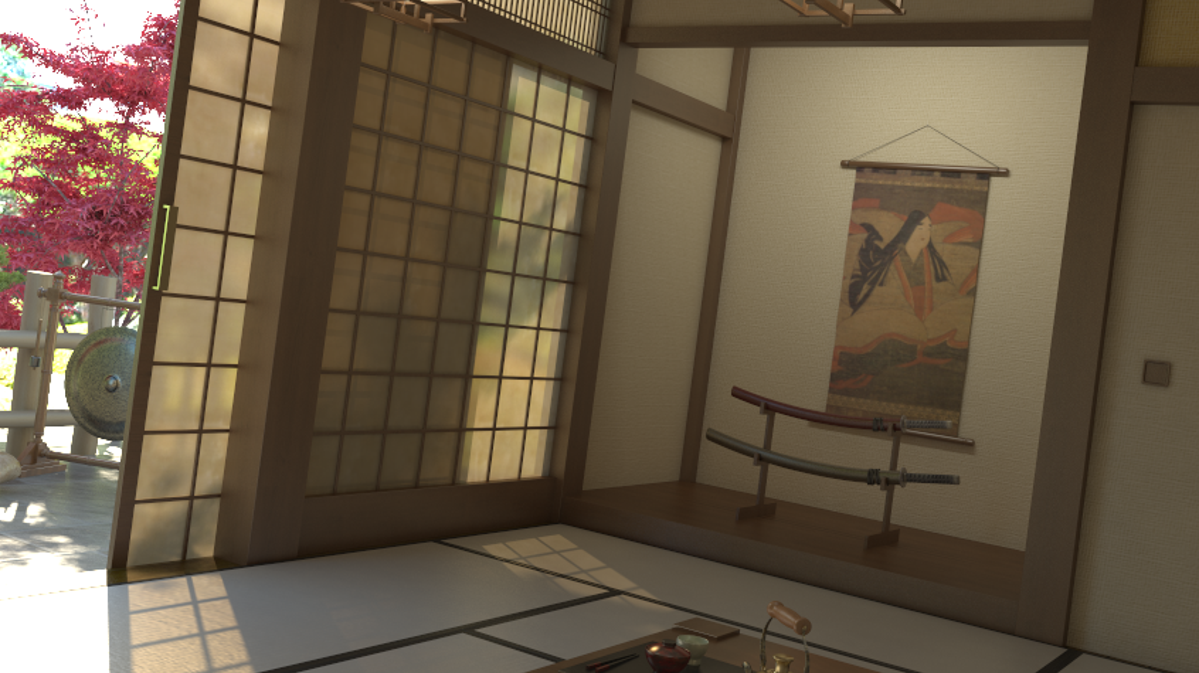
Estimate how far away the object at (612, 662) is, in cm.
281.0
